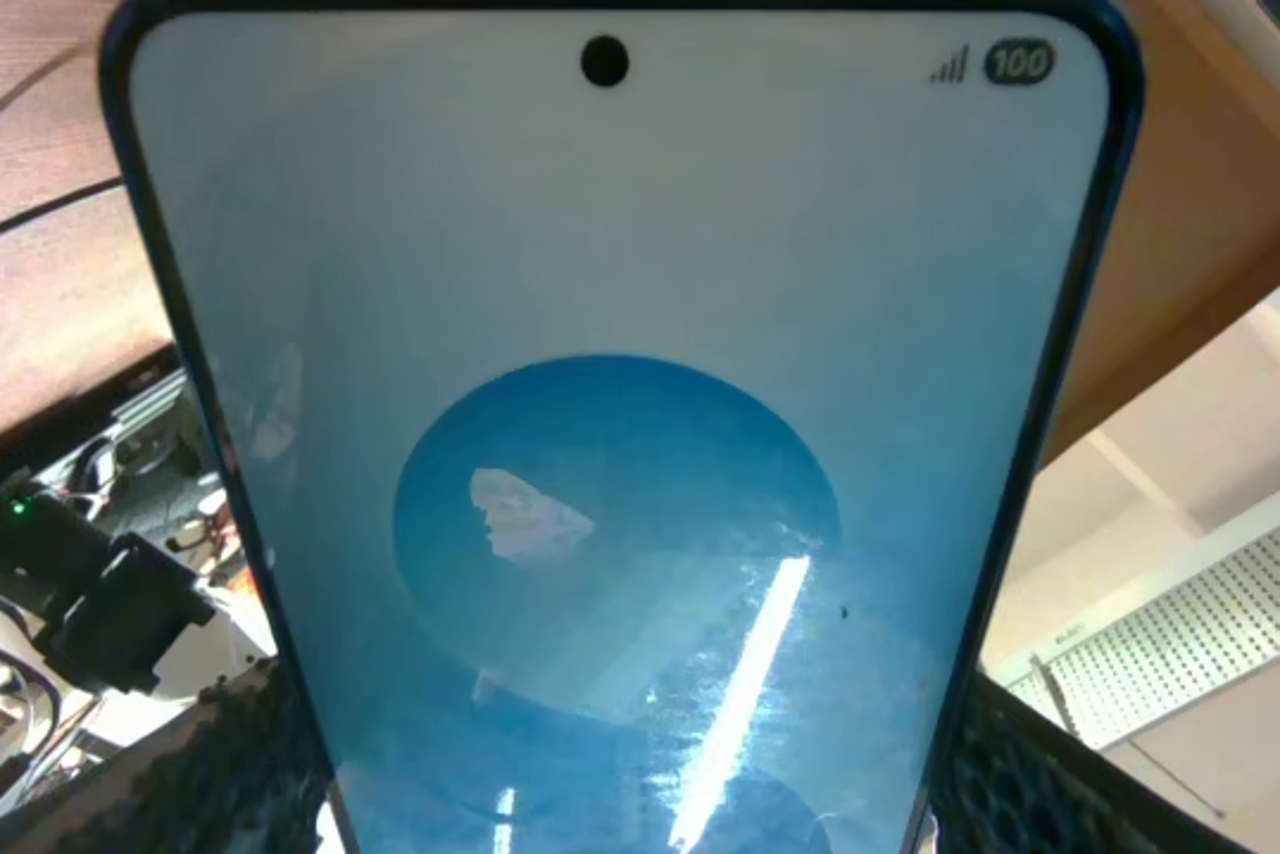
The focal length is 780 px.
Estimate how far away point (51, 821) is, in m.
0.060
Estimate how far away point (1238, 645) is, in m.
2.022
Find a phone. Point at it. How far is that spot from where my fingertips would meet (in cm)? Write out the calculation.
Where the fingertips would meet: pixel (641, 703), depth ≈ 9.5 cm
Phone: pixel (624, 274), depth ≈ 6.3 cm
Ahead = object depth - fingertip depth = 6.3 - 9.5 = -3.2 cm
Right of the fingertips ≈ -0.1 cm
Down from the fingertips ≈ -4.6 cm
Straight-line distance = √(ahead² + right² + down²) = √((-3.2)² + (-0.1)² + (-4.6)²) = 5.6 cm
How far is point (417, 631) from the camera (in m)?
0.081
